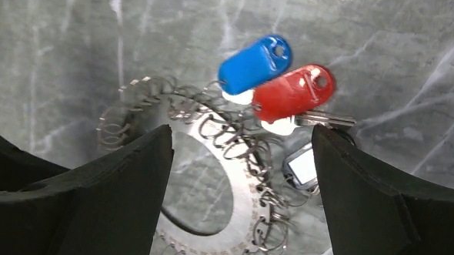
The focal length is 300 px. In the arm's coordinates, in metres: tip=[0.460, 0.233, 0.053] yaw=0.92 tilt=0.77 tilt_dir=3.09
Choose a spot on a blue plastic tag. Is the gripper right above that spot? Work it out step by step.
Blue plastic tag: at (265, 59)
Going straight down, the gripper lands at: (265, 116)
Offset right in the picture ≈ 0.000 m
Offset up in the picture ≈ 0.033 m
Picture right, in the arm's axes = (cos(yaw), sin(yaw)) = (cos(0.92), sin(0.92)) = (0.606, 0.796)
Picture up, in the arm's axes = (-sin(yaw), cos(yaw)) = (-0.796, 0.606)
Move = offset right * picture right + offset up * picture up = 0.000 * (0.606, 0.796) + 0.033 * (-0.796, 0.606) = (-0.026, 0.020) m
New position = tip + move = (0.460, 0.233) + (-0.026, 0.020) = (0.434, 0.253) m
Length of the move = sqrt((-0.026)^2 + 0.020^2) = 0.033 m
Lined up (within 0.02 m)? 0.033 >= 0.02, so no
